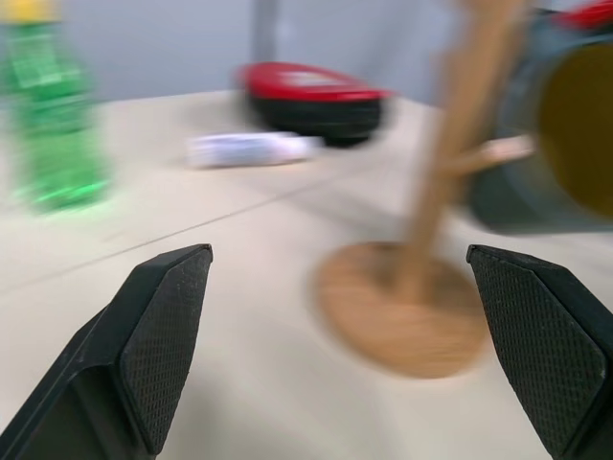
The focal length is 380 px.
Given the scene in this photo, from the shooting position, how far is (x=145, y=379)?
0.06 meters

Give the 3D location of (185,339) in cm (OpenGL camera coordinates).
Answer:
(-2.6, -2.3, -8.1)

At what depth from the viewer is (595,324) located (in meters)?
0.06

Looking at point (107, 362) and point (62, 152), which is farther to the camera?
point (62, 152)

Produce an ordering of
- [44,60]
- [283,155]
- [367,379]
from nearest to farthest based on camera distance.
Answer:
[367,379], [44,60], [283,155]

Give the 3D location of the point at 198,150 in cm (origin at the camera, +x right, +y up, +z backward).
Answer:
(-11.7, 8.7, -40.9)

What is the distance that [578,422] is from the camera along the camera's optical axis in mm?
62

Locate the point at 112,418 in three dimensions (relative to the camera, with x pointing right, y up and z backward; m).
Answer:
(-0.031, -0.030, -0.059)

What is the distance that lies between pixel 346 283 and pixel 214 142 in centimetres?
23.9

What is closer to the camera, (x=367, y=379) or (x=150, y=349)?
(x=150, y=349)

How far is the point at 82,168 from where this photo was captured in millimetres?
314

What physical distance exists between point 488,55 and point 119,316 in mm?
184

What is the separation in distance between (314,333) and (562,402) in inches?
6.74

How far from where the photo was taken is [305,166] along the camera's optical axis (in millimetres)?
433

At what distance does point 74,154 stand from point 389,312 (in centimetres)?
27.9

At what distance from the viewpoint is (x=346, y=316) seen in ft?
0.76

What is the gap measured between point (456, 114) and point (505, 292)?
0.13 m

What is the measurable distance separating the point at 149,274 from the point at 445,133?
0.552 feet

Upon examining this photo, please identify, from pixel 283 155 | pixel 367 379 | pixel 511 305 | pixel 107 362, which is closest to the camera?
pixel 107 362

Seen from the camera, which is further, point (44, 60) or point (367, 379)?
point (44, 60)

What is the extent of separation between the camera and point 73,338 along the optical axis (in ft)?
0.20

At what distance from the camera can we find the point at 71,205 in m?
0.32

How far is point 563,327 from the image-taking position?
0.07 metres
